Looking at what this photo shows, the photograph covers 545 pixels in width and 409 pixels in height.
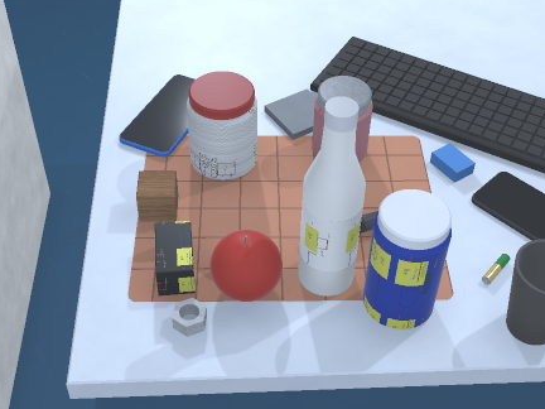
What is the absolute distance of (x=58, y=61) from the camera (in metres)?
2.295

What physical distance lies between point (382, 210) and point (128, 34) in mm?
590

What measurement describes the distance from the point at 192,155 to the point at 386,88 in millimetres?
286

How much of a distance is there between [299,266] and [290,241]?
0.186 ft

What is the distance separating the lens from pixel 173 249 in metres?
0.872

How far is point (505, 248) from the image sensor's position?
93.3cm

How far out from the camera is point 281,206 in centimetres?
97.2

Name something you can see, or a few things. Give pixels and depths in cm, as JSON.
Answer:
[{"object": "block", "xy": [452, 162], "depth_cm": 100.7}, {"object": "phone", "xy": [160, 120], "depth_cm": 106.4}, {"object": "nut", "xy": [186, 309], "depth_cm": 85.6}, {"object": "jar", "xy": [222, 125], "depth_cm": 93.5}]

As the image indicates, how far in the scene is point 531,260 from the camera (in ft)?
2.728

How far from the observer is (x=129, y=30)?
1218mm

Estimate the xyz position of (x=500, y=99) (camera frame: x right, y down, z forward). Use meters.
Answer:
(0.299, -0.139, 1.094)

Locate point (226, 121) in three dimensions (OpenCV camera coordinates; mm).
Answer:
(-52, -93, 935)

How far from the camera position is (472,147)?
3.436ft

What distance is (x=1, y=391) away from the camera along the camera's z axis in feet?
4.928
